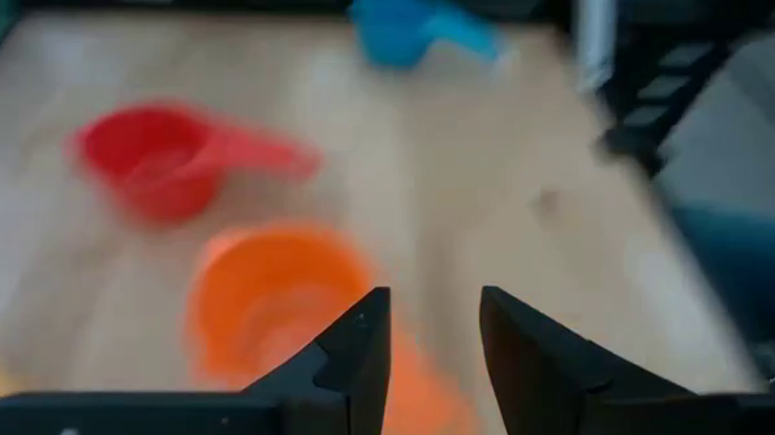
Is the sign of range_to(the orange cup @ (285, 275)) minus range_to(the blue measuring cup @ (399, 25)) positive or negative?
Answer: negative
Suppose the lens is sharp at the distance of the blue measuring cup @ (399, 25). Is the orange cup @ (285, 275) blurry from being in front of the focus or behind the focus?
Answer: in front of the focus
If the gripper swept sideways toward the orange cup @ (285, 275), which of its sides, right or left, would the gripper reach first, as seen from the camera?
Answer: right
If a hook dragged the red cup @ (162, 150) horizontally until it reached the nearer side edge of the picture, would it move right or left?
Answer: left
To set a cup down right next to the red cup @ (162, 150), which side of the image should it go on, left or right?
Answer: left
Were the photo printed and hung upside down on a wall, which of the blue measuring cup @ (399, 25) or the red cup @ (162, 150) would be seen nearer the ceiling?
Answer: the red cup
